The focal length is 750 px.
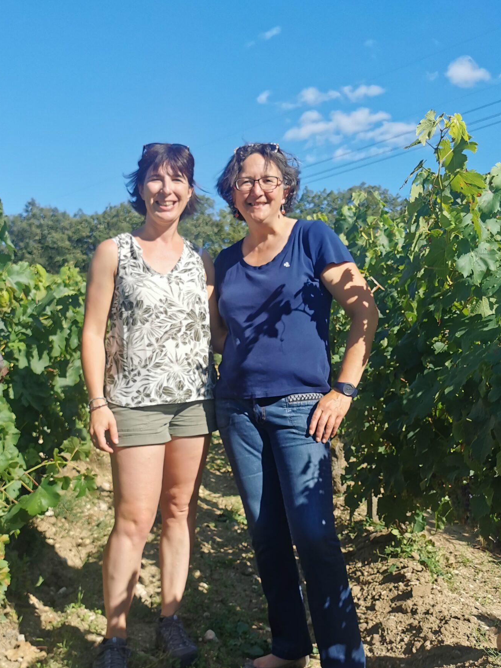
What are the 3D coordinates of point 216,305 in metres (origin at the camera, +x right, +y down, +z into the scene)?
(-0.13, -0.11, 2.81)

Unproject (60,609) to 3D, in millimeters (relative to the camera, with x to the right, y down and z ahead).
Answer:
(-898, 1304, 3418)

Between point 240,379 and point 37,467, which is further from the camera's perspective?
point 37,467

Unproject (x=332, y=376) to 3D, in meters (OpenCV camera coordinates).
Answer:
(0.57, 0.29, 5.19)

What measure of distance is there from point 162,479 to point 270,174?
118 cm

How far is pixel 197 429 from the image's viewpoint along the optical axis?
8.96 ft

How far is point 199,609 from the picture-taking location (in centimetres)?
351

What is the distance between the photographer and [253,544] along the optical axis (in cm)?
271

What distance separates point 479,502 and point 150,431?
3.88 feet

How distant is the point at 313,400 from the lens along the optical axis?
2.54 meters

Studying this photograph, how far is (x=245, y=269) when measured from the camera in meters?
2.67

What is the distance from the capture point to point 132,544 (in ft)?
8.89

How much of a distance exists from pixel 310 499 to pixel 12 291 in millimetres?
2021

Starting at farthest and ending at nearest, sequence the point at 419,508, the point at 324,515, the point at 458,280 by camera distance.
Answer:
the point at 419,508 → the point at 458,280 → the point at 324,515

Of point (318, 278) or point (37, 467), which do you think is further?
point (37, 467)

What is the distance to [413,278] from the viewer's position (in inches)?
126

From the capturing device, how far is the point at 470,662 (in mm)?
2894

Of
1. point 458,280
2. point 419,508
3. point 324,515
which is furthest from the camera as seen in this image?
point 419,508

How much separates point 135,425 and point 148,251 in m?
0.63

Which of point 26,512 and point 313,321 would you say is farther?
point 26,512

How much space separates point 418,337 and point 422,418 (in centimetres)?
36

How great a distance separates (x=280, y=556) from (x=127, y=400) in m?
0.80

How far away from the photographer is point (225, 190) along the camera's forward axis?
2751mm
